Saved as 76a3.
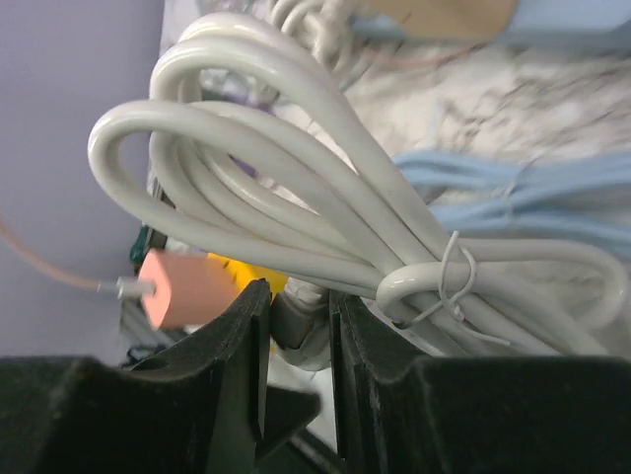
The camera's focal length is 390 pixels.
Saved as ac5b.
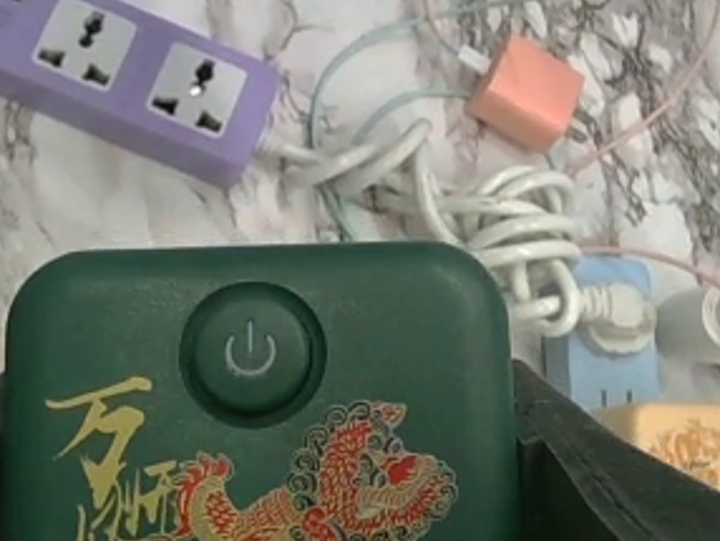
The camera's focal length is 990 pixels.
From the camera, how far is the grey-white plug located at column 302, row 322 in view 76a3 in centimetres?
13.1 cm
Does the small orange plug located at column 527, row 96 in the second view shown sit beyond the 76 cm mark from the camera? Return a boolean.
false
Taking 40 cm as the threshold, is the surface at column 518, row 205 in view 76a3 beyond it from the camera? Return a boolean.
false
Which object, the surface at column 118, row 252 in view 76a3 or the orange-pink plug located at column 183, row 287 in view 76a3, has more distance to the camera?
the surface at column 118, row 252 in view 76a3
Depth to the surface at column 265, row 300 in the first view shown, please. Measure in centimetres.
12.2 cm
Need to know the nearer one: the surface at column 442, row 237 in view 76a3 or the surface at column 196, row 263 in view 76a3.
the surface at column 442, row 237 in view 76a3
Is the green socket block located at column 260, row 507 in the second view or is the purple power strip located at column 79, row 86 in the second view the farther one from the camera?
the purple power strip
